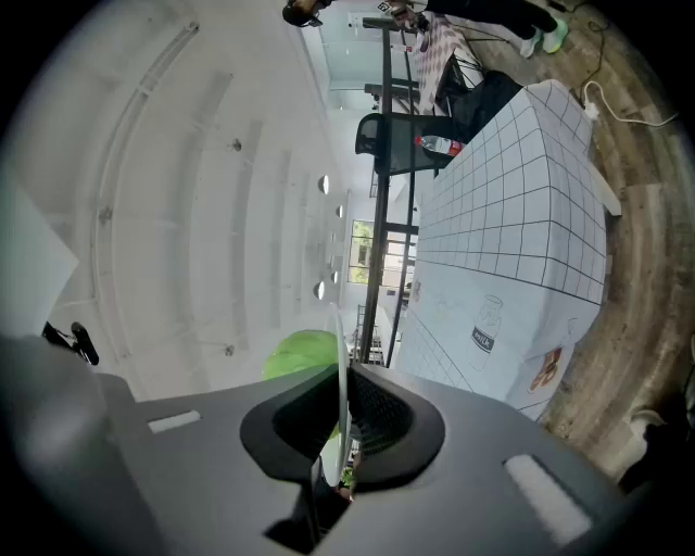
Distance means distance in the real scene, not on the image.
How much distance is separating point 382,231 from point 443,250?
20.00 inches

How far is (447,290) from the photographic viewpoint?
0.550 metres

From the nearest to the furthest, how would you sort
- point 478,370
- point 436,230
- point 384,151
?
point 478,370
point 436,230
point 384,151

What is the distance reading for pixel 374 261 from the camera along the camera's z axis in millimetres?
1085

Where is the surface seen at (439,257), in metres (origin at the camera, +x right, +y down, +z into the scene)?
(0.385, -0.095, 0.645)

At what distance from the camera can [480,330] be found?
34.4 centimetres

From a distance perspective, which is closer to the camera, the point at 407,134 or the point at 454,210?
the point at 454,210

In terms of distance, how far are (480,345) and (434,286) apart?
36.0 centimetres

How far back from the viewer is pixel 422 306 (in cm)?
76.5

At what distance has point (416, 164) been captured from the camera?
769 millimetres

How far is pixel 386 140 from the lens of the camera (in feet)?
2.667

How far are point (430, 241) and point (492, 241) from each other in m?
0.425

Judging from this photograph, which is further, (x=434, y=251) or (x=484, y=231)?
(x=434, y=251)

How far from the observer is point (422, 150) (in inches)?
29.13

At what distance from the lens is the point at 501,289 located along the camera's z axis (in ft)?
0.966

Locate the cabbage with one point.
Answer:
(298, 354)

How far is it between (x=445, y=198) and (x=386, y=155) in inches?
19.25

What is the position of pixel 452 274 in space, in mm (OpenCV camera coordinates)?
(371, -21, 532)
